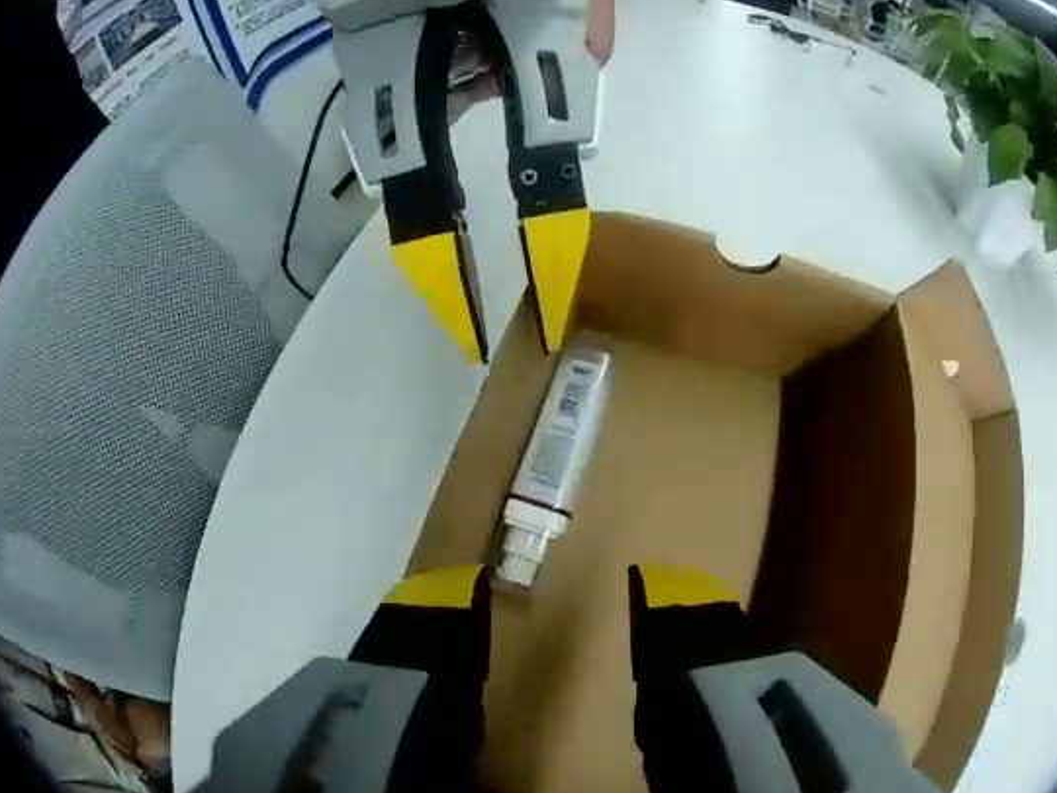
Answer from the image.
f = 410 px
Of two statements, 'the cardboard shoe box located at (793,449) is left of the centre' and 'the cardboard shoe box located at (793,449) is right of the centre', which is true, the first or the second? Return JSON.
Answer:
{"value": "the second"}
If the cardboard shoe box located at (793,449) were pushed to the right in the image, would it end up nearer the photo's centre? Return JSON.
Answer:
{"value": "no"}
